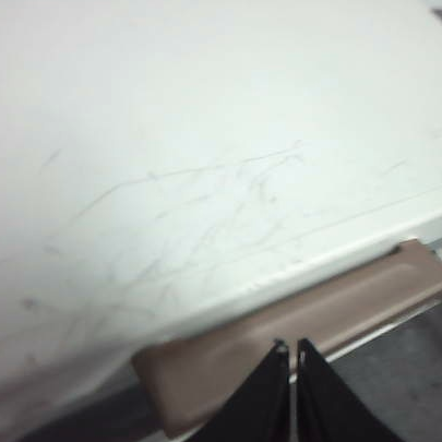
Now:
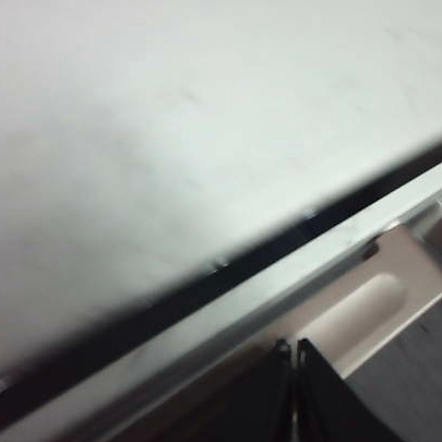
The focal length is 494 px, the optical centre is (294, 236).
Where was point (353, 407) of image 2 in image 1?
on the gripper
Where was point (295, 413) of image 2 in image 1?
on the gripper
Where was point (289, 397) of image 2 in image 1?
on the gripper
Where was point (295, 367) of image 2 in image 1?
on the gripper
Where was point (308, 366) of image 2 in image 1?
on the gripper
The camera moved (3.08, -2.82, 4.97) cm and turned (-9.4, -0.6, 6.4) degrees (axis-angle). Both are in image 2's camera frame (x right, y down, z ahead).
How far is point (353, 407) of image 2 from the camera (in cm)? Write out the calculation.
Same point in image 1: it moves with the camera, so can't triangulate
Depth ~ 8.6 cm
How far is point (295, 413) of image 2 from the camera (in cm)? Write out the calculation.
Same point in image 1: it moves with the camera, so can't triangulate
Depth ~ 10.5 cm
